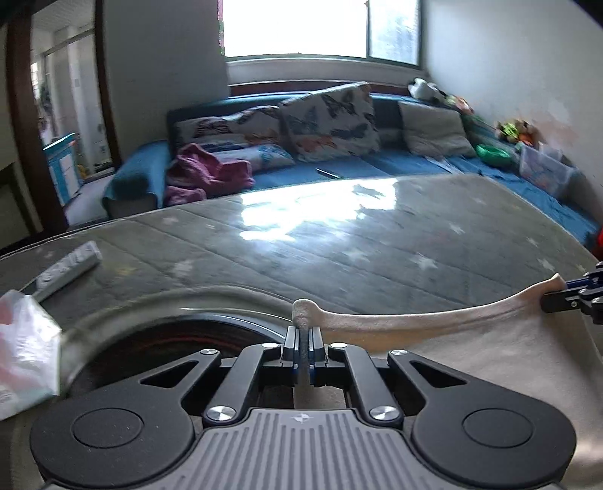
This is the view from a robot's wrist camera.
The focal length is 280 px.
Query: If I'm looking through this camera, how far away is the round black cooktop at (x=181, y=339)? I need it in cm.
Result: 20 centimeters
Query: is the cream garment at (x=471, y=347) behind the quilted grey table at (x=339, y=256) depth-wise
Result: no
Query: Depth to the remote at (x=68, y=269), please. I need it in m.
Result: 0.24 meters
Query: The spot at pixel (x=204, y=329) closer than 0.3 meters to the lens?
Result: yes
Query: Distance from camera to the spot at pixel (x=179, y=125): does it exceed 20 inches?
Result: yes
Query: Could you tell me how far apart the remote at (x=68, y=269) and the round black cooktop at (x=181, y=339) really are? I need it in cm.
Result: 19 centimeters
